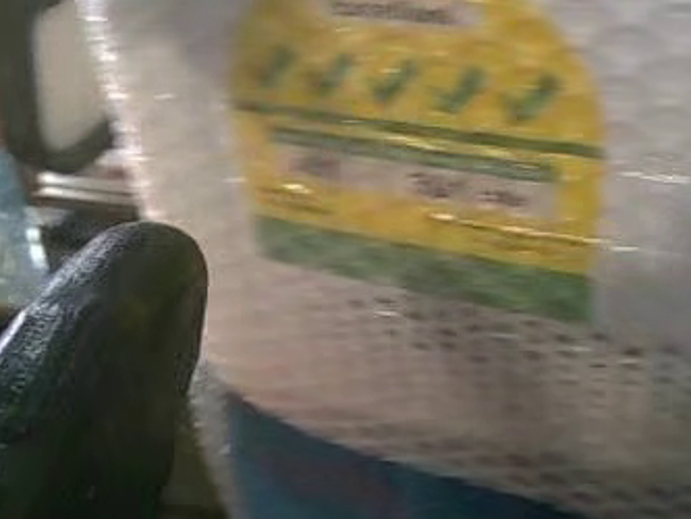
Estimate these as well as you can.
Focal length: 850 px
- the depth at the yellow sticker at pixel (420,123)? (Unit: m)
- ~0.162 m
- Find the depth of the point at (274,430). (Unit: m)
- ~0.255 m
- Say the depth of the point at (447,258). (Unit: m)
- ~0.182 m
